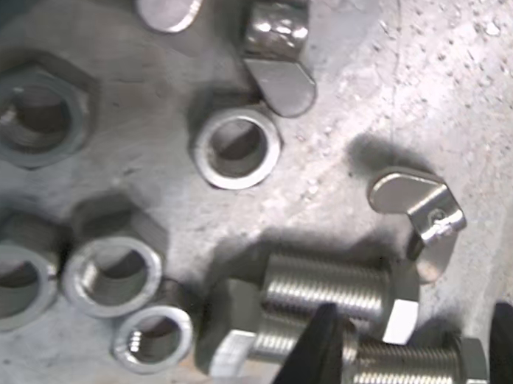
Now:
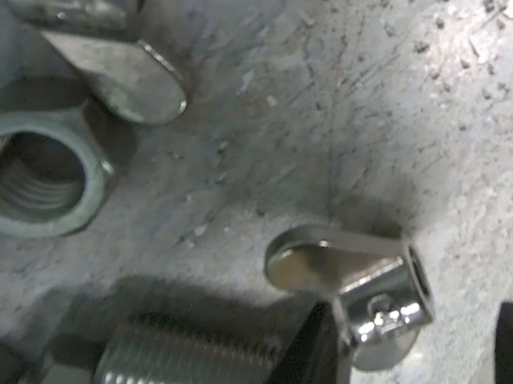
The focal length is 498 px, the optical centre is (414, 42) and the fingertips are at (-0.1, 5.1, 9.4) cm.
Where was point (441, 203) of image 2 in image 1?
[458, 158]
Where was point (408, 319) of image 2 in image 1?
[453, 224]
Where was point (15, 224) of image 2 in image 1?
[226, 180]
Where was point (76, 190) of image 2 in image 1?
[259, 156]
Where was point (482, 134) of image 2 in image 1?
[479, 109]
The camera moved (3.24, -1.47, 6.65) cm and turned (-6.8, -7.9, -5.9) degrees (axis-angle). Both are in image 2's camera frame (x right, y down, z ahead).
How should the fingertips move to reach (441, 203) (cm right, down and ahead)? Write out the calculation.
Match in image 1: (458, 158)
Lens distortion: small
Corrected for the turn = (458, 158) rotated by (6.8, 7.9, 5.9) degrees = (518, 106)
Parallax in y = 106 − 203 = -97 px
Pixels from centre = 106 − 42 = 64 px
Depth = (focal length × move down − pixels from centre × move ahead) / parallax = (498 × (-1.47) − 64 × 6.65) / (-97) = (-732.06 − 425.6) / (-97) = -1157.66 / (-97) = 11.9 cm
Right of the camera ≈ 0.6 cm
Down from the camera ≈ 3.6 cm
Offset = (right, down, depth) − fingertips = (0.6, 3.6, 11.9) − (-0.1, 5.1, 9.4) = (0.7, -1.5, 2.5) cm
Between the fingers? no
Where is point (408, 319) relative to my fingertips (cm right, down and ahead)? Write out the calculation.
Match in image 1: (453, 224)
Lens distortion: small
Corrected for the turn = (453, 224) rotated by (6.8, 7.9, 5.9) degrees = (505, 169)
Parallax in y = 169 − 319 = -150 px
Pixels from centre = 169 − 42 = 127 px
Depth = (focal length × move down − pixels from centre × move ahead) / parallax = (498 × (-1.47) − 127 × 6.65) / (-150) = (-732.06 − 844.55) / (-150) = -1576.61 / (-150) = 10.5 cm
Right of the camera ≈ -0.1 cm
Down from the camera ≈ 5.5 cm
Offset = (right, down, depth) − fingertips = (-0.1, 5.5, 10.5) − (-0.1, 5.1, 9.4) = (0.0, 0.4, 1.1) cm
Between the fingers? maybe
